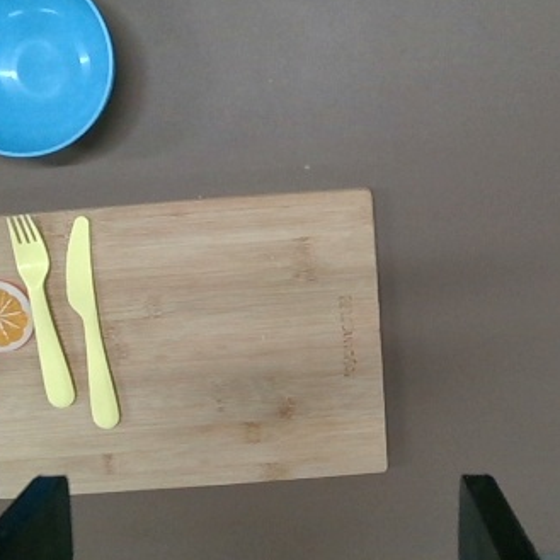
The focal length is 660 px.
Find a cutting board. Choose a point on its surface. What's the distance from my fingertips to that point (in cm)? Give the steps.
Where the fingertips would meet: at (266, 490), depth: about 16.4 cm
Cutting board: at (186, 336), depth: about 53.1 cm
Forward = object depth - fingertip depth = 53.1 - 16.4 = 36.7 cm
Right of the fingertips: about -8.8 cm
Down from the fingertips: about 1.5 cm
Straight-line distance = sqrt(forward^2 + right^2 + down^2) = sqrt(36.7^2 + (-8.8)^2 + 1.5^2) = 37.8 cm
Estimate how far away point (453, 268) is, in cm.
53.9
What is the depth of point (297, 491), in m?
0.566
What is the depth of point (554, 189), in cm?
53.1
